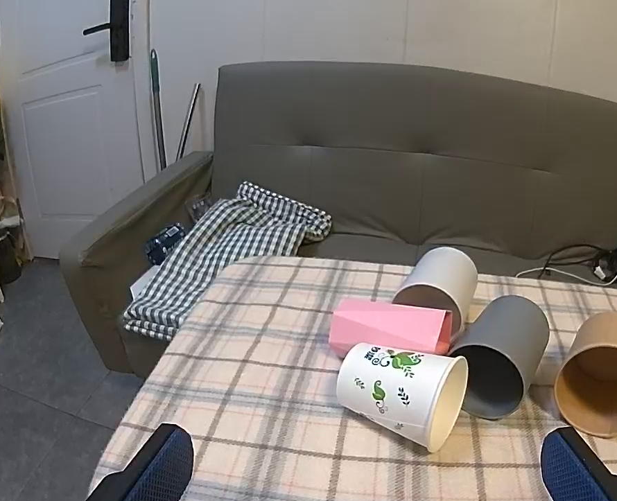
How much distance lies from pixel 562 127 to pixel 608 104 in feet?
0.52

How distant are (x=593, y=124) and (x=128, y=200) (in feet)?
3.88

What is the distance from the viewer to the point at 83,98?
1378mm

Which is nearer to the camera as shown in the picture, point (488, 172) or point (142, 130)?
point (488, 172)

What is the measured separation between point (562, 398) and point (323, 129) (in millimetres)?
925

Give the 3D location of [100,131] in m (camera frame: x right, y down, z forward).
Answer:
(-0.780, -0.461, 1.421)

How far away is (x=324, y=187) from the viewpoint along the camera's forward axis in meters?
1.12

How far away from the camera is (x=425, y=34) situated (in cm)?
102.0

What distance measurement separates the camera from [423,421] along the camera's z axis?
0.833ft

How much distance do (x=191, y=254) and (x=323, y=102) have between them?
51.2 cm

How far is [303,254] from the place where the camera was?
1.02 m

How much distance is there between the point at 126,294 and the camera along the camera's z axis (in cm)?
90.8

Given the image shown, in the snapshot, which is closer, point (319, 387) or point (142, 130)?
point (319, 387)

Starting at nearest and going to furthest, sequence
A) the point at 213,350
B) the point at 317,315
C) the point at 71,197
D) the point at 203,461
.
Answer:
the point at 203,461
the point at 213,350
the point at 317,315
the point at 71,197

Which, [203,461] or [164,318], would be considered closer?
[203,461]

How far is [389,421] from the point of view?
0.905 ft

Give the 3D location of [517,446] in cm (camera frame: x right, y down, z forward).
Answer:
(16.0, 15.0, 27.6)

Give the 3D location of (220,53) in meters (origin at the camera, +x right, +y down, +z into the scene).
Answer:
(-0.280, -0.604, 1.192)

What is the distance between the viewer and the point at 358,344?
1.059ft

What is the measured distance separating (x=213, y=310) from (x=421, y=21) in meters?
0.97

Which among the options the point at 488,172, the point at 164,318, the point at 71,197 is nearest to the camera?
the point at 164,318

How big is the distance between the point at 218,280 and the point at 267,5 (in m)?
0.95

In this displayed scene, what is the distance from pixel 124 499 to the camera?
0.07 m
